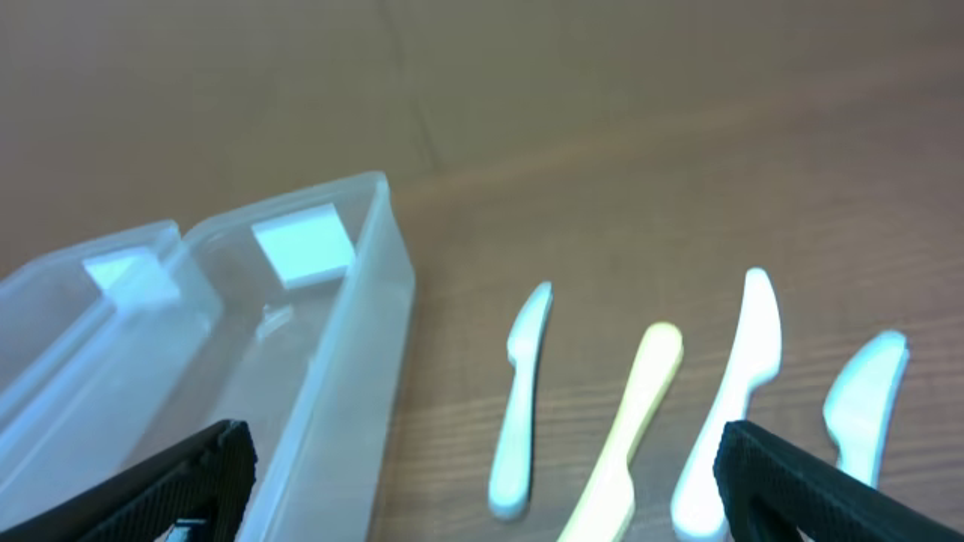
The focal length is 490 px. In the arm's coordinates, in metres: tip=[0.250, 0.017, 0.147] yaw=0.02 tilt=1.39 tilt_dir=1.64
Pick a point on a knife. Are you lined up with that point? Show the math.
Knife: pixel (859, 405)
Where the gripper would land if lowered straight down: below the image
Offset right in the image ≈ 0.149 m
Offset up in the image ≈ 0.099 m
Image right, in the arm's axes = (cos(yaw), sin(yaw)) = (cos(0.02), sin(0.02)) = (1.000, 0.020)
Image up, in the arm's axes = (-sin(yaw), cos(yaw)) = (-0.020, 1.000)
Move = offset right × image right + offset up × image up = 0.149 × (1.000, 0.020) + 0.099 × (-0.020, 1.000) = (0.147, 0.102) m
New position = tip + move = (0.250, 0.017) + (0.147, 0.102) = (0.397, 0.119) m
Length of the move = √(0.147² + 0.102²) = 0.179 m
Lined up (within 0.02 m)? 0.179 ≥ 0.02, so no
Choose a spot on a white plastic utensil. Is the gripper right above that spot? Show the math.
White plastic utensil: pixel (698, 514)
Where the gripper would land if lowered straight down: below the image
Offset right in the image ≈ 0.058 m
Offset up in the image ≈ 0.059 m
Image right, in the arm's axes = (cos(yaw), sin(yaw)) = (cos(0.02), sin(0.02)) = (1.000, 0.020)
Image up, in the arm's axes = (-sin(yaw), cos(yaw)) = (-0.020, 1.000)
Move = offset right × image right + offset up × image up = 0.058 × (1.000, 0.020) + 0.059 × (-0.020, 1.000) = (0.057, 0.060) m
New position = tip + move = (0.250, 0.017) + (0.057, 0.060) = (0.307, 0.077) m
Length of the move = √(0.057² + 0.060²) = 0.083 m
Lined up (within 0.02 m)? 0.083 ≥ 0.02, so no
